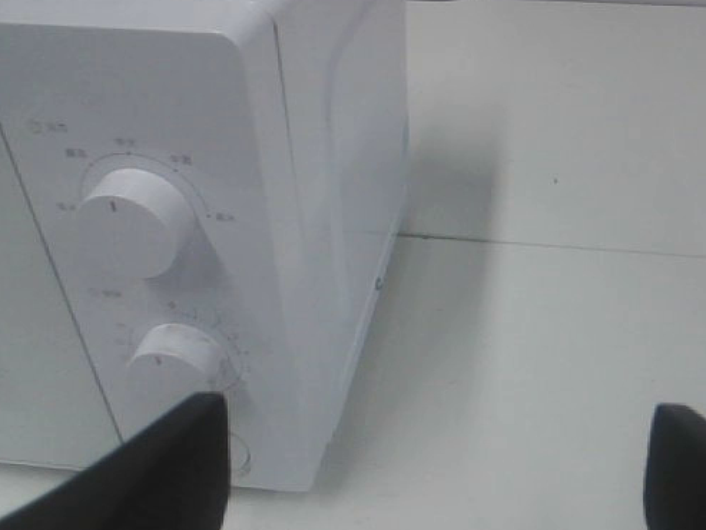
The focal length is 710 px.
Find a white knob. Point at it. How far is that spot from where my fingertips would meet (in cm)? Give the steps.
Where the fingertips would meet: at (447, 447), depth: about 12.0 cm
White knob: at (135, 217), depth: about 24.6 cm
Forward = object depth - fingertip depth = 24.6 - 12.0 = 12.6 cm
Right of the fingertips: about -10.7 cm
Down from the fingertips: about -4.7 cm
Total distance = sqrt(forward^2 + right^2 + down^2) = sqrt(12.6^2 + (-10.7)^2 + (-4.7)^2) = 17.2 cm
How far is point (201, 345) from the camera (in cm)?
29.3
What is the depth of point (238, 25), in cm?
23.0
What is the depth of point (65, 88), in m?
0.239
